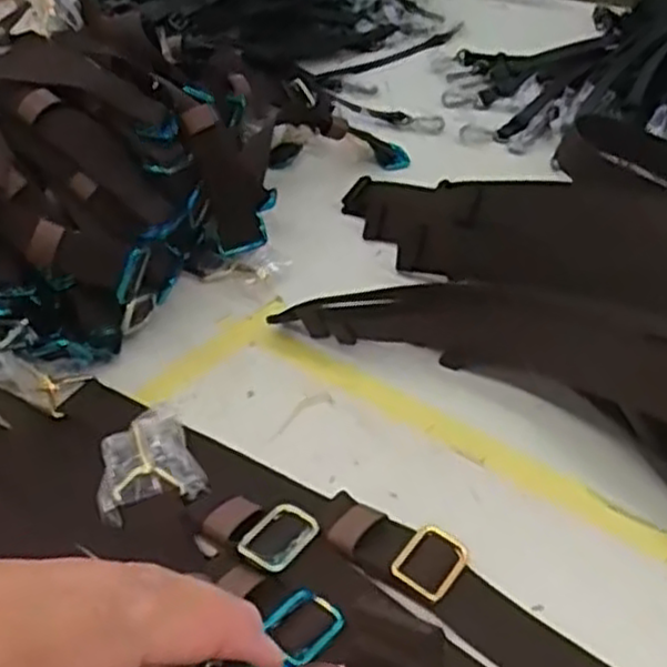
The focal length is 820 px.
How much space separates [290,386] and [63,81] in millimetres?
301

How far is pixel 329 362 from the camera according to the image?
2.032ft

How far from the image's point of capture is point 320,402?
581 millimetres

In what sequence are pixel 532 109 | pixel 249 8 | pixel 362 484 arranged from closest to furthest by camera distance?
1. pixel 362 484
2. pixel 532 109
3. pixel 249 8

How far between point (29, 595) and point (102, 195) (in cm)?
43.1

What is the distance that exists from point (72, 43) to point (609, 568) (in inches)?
23.41

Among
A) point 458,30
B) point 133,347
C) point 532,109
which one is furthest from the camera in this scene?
point 458,30

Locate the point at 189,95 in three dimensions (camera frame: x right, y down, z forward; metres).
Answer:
(-0.121, -0.198, 0.669)

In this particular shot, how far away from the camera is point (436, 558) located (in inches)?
17.87

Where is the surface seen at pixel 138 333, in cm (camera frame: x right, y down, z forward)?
(-15.6, 0.0, 64.6)

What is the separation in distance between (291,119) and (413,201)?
0.547 ft

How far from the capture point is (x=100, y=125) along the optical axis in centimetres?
63.0

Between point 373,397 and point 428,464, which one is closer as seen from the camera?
point 428,464

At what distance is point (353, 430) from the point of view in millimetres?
559

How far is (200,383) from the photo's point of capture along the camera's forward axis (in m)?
0.600

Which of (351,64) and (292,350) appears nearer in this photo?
(292,350)

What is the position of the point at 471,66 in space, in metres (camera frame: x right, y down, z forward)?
(0.167, -0.325, 0.983)

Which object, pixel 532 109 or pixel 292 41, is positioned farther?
pixel 292 41

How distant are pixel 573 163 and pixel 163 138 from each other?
1.121 feet

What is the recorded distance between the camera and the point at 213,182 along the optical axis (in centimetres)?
71.4

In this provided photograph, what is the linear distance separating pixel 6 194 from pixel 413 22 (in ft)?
2.304

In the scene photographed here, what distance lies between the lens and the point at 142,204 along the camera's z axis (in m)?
0.640

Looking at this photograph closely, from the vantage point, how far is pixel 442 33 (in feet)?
3.686
